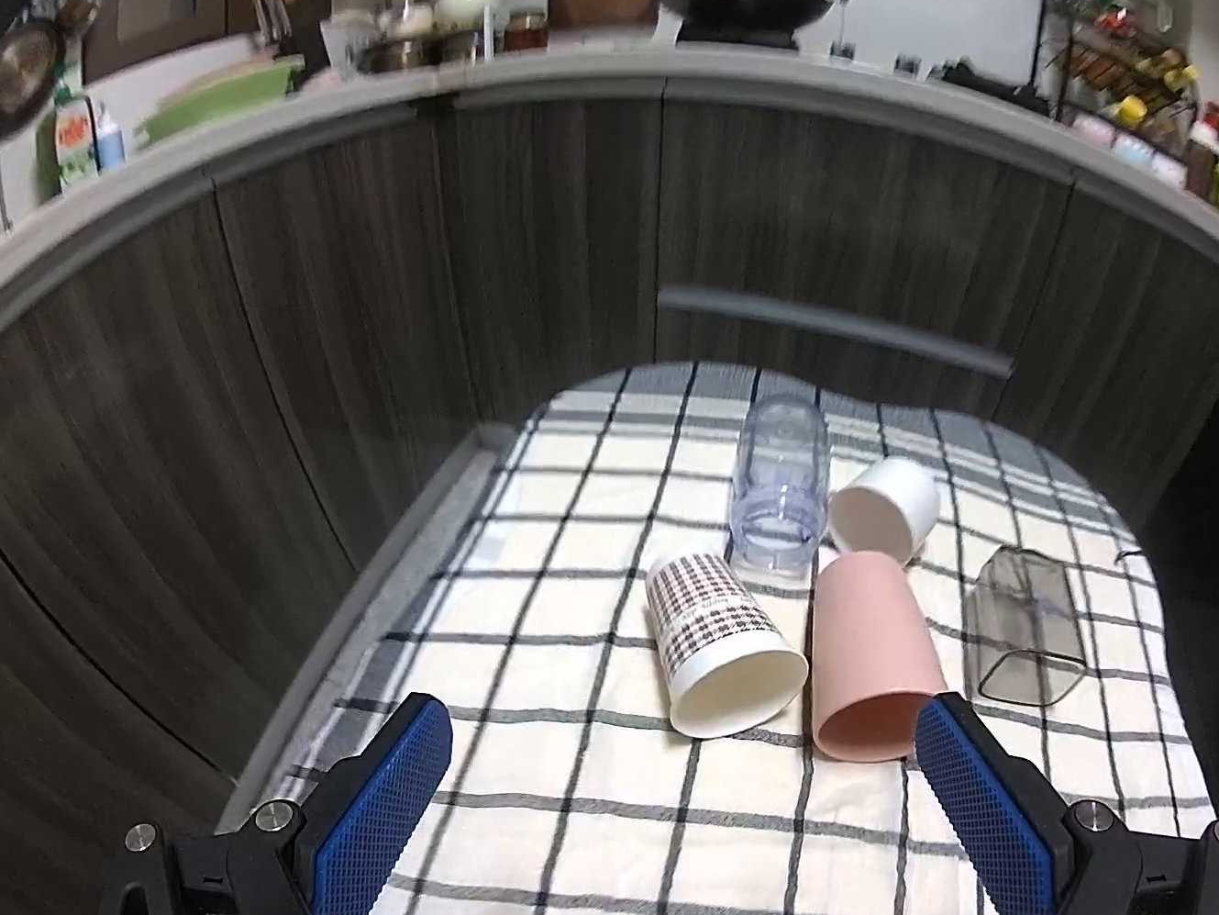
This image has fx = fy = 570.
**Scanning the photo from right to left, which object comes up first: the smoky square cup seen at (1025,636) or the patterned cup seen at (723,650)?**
the smoky square cup

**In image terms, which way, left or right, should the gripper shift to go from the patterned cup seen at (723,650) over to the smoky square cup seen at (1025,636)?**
right

